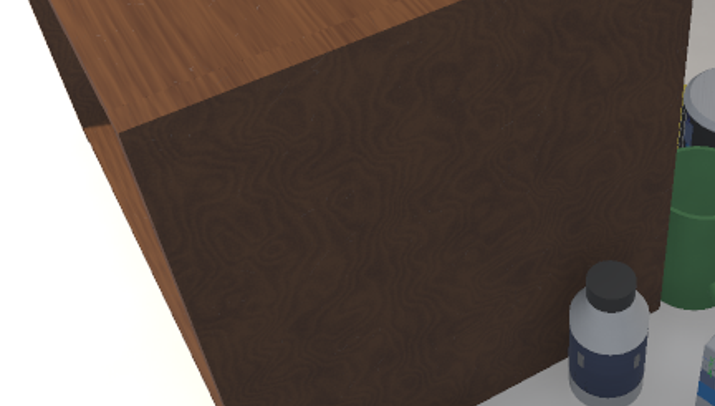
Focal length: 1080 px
Is the gap between the camera and the surface at 62,108 smaller than 76 inches? Answer yes or no.
yes

Tell me whether the surface at 217,383 is closer to the camera than the mug seen at 709,237. Answer yes or no.
yes

Estimate how far from the lens the surface at 494,317 is. Report lengths in inches.
25.8 inches

Compute the depth of the bottle seen at 608,338 in camera coordinates. Report lengths in inches.
25.3 inches

The surface at 133,156 and the surface at 83,209: which of them is farther from the lens?
the surface at 83,209

Tell me if the surface at 290,360 is nearer to the camera than 32 inches. Answer yes or no.
yes

Estimate the real-world distance between the surface at 220,212 and the bottle seen at 608,338. Report lengths in inches.
10.4 inches

